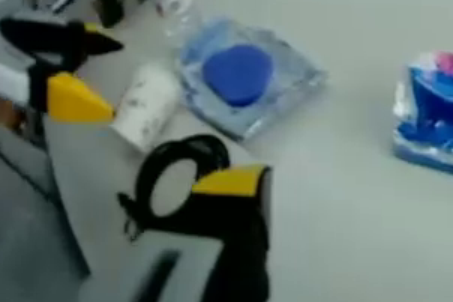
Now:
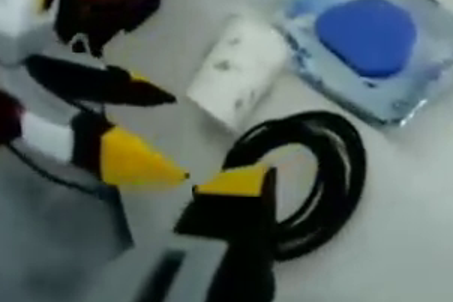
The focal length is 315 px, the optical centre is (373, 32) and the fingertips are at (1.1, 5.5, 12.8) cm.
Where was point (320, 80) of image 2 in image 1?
[202, 111]
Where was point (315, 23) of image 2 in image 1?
[202, 67]
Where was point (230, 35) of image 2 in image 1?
[137, 79]
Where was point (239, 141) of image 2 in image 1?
[146, 160]
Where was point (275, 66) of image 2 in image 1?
[171, 102]
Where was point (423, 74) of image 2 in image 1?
[266, 100]
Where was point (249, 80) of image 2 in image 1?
[152, 113]
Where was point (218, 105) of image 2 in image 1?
[131, 133]
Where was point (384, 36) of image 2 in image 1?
[247, 74]
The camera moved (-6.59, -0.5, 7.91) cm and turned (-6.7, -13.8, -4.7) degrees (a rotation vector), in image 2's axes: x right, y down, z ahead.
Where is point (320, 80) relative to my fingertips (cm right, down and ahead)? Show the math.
Match in image 1: (202, 111)
Lens distortion: too large to triangulate
Estimated depth ≈ 24.5 cm
Right of the camera ≈ -4.3 cm
Down from the camera ≈ 3.8 cm
From the fingertips = (right, down, depth) - fingertips = (-4.3, 3.8, 24.5) - (1.1, 5.5, 12.8) = (-5.4, -1.7, 11.7) cm
If I closed now, would that point be between the fingertips? no
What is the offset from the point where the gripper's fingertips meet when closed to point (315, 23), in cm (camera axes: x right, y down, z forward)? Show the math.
Match in image 1: (202, 67)
Lens distortion: too large to triangulate
Estimated depth ≈ 30.5 cm
Right of the camera = (x - centre x) × depth / focal length = (315 - 373) × 30.5 / 315 = -5.6 cm
Down from the camera = (y - centre y) × depth / focal length = (23 - 32) × 30.5 / 315 = -0.9 cm
From the fingertips = (right, down, depth) - fingertips = (-5.6, -0.9, 30.5) - (1.1, 5.5, 12.8) = (-6.7, -6.4, 17.7) cm
If I closed now, would that point be between the fingertips? no
